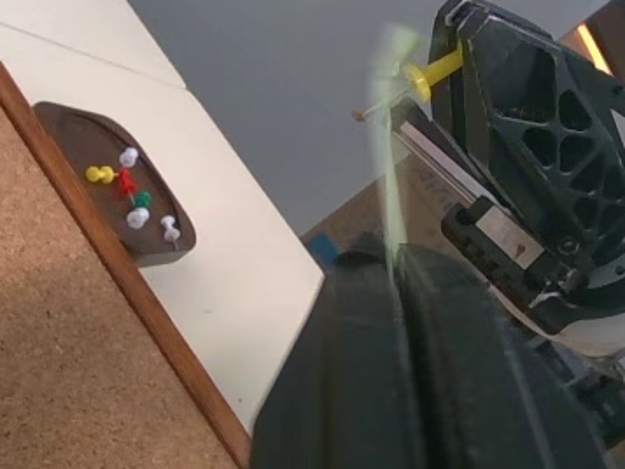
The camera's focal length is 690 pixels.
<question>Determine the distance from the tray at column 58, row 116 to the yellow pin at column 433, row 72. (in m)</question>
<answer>Approximately 0.249 m</answer>
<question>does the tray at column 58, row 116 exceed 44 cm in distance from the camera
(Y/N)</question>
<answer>N</answer>
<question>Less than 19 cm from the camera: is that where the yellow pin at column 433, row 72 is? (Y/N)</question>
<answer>Y</answer>
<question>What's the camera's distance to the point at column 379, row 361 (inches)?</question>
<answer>Approximately 2.6 in</answer>
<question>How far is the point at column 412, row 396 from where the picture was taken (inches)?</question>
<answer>Approximately 2.5 in</answer>
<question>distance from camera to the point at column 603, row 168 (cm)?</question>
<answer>Approximately 14.0 cm</answer>
